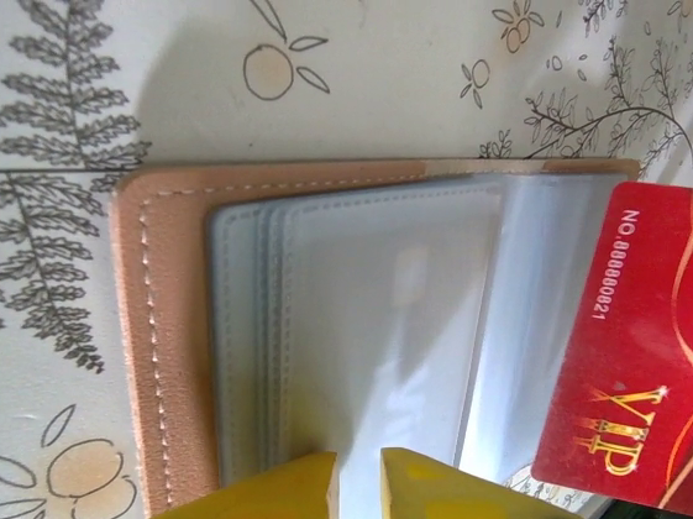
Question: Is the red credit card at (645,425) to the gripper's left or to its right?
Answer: Right

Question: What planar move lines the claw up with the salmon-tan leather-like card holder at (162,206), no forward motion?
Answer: Left 2.7cm, up 5.5cm

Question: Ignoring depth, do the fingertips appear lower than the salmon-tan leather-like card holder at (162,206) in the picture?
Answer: Yes

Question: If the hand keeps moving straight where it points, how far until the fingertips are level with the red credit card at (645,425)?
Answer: 2.9cm

